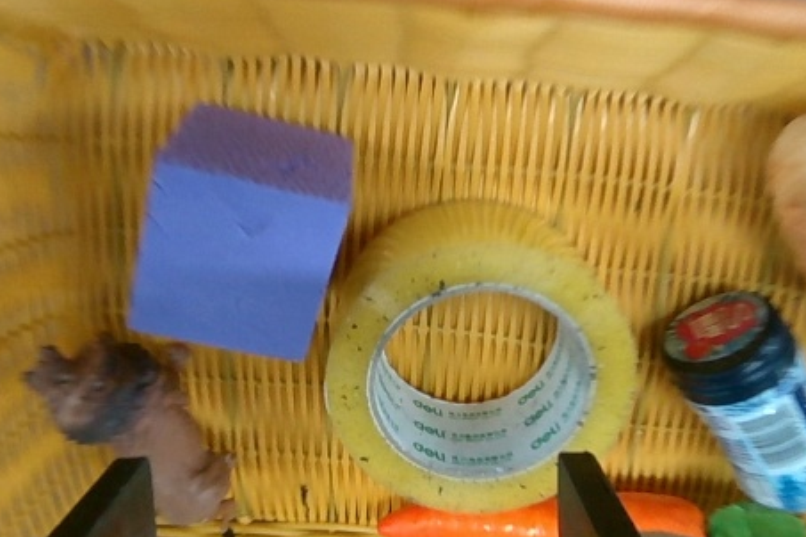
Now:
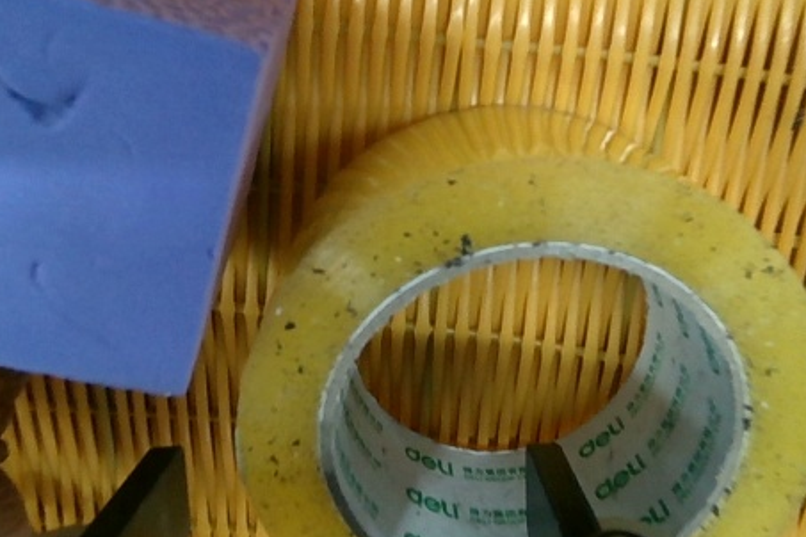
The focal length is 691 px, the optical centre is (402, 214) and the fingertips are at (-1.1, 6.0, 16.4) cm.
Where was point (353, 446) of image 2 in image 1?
[384, 394]
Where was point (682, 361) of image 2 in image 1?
[569, 346]
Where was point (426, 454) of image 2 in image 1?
[425, 404]
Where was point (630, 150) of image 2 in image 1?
[540, 225]
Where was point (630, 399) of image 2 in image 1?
[548, 369]
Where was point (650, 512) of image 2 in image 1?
[550, 429]
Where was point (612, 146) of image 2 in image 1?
[529, 224]
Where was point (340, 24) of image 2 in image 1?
[374, 157]
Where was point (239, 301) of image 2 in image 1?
[326, 314]
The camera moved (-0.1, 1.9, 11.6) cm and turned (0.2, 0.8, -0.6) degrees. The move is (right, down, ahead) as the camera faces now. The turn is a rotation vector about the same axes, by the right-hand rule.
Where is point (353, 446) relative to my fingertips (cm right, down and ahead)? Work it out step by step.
In image 1: (384, 394)
Lens distortion: small
Corrected for the turn = (384, 394) rotated by (-0.2, -0.8, 0.6) degrees = (372, 396)
Shift in y = 396 - 446 = -50 px
Pixels from centre = 396 - 214 = 182 px
Depth = (focal length · move down - pixels from centre · move ahead) / shift = (691 · 1.9 - 182 · 11.6) / (-50) = (1312.9 - 2111.2) / (-50) = -798.3 / (-50) = 16.0 cm
Right of the camera = (x - centre x) · depth / focal length = (353 - 402) · 16.0 / 691 = -1.1 cm
Down from the camera = (y - centre y) · depth / focal length = (446 - 214) · 16.0 / 691 = 5.4 cm
Offset = (right, down, depth) - fingertips = (-1.1, 5.4, 16.0) - (-1.1, 6.0, 16.4) = (0.0, -0.6, -0.4) cm
Between the fingers? yes
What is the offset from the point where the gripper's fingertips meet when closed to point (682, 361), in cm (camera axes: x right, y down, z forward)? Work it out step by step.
In image 1: (569, 346)
Lens distortion: small
Corrected for the turn = (569, 346) rotated by (-0.2, -0.8, 0.6) degrees = (558, 350)
Shift in x = 558 - 682 = -124 px
Pixels from centre = 558 - 402 = 156 px
Depth = (focal length · move right - pixels from centre · move ahead) / shift = (691 · (-0.1) - 156 · 11.6) / (-124) = (-69.1 - 1809.6) / (-124) = -1878.7 / (-124) = 15.2 cm
Right of the camera = (x - centre x) · depth / focal length = (682 - 402) · 15.2 / 691 = 6.2 cm
Down from the camera = (y - centre y) · depth / focal length = (361 - 214) · 15.2 / 691 = 3.2 cm
Offset = (right, down, depth) - fingertips = (6.2, 3.2, 15.2) - (-1.1, 6.0, 16.4) = (7.3, -2.8, -1.2) cm
Between the fingers? no
